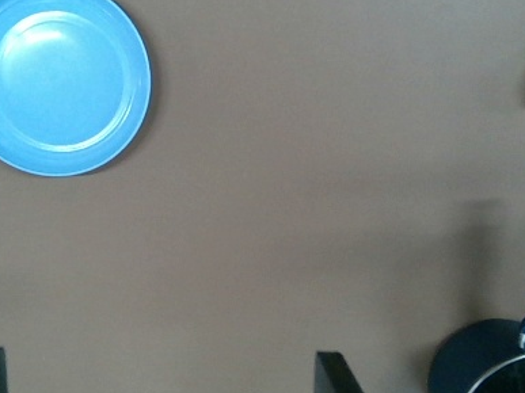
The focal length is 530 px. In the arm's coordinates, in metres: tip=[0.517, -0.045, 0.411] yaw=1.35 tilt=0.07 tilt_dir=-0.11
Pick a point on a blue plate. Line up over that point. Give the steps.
Blue plate: pixel (52, 76)
Going straight down, the gripper lands at: (183, 159)
Gap right in the picture ≈ -0.134 m
Gap up in the picture ≈ 0.092 m
Picture right, in the arm's axes = (cos(yaw), sin(yaw)) = (cos(1.35), sin(1.35)) = (0.219, 0.976)
Picture up, in the arm's axes = (-sin(yaw), cos(yaw)) = (-0.976, 0.219)
Move = gap right * picture right + gap up * picture up = -0.134 * (0.219, 0.976) + 0.092 * (-0.976, 0.219) = (-0.119, -0.111) m
New position = tip + move = (0.517, -0.045) + (-0.119, -0.111) = (0.398, -0.156) m
Length of the move = sqrt((-0.119)^2 + (-0.111)^2) = 0.163 m
Already lined up (within 0.02 m)? 0.163 >= 0.02, so no
